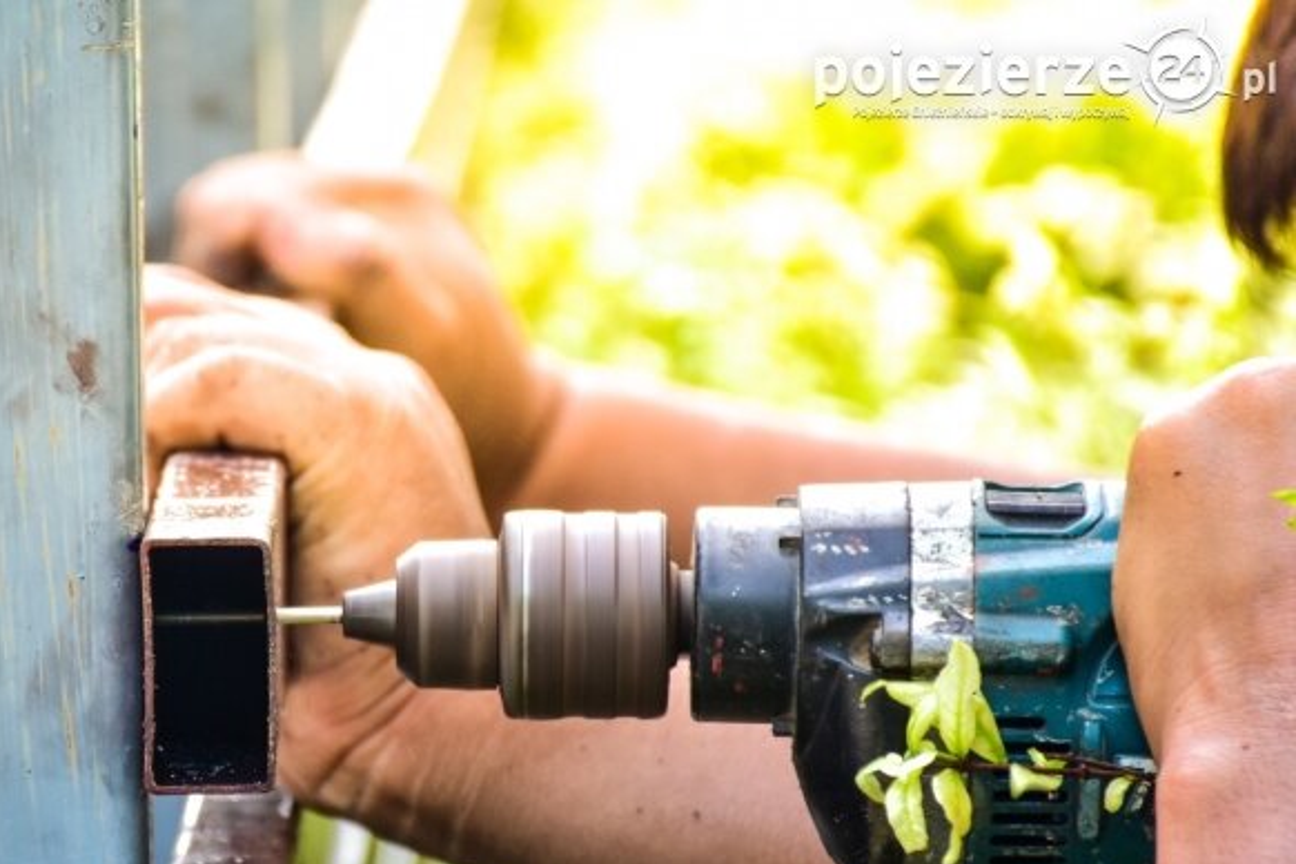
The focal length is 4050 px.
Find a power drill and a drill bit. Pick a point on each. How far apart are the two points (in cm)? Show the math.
Power drill: pixel (820, 662), depth: about 82.5 cm
Drill bit: pixel (252, 617), depth: about 81.1 cm
Gap across the image: about 11.6 cm
Depth gap = 82.5 - 81.1 = 1.4 cm
Straight-line distance = sqrt(gap across the image^2 + depth gap^2) = sqrt(11.6^2 + 1.4^2) = 11.7 cm
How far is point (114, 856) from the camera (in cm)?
82.0
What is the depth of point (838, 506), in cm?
83.3
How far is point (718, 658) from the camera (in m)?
0.834
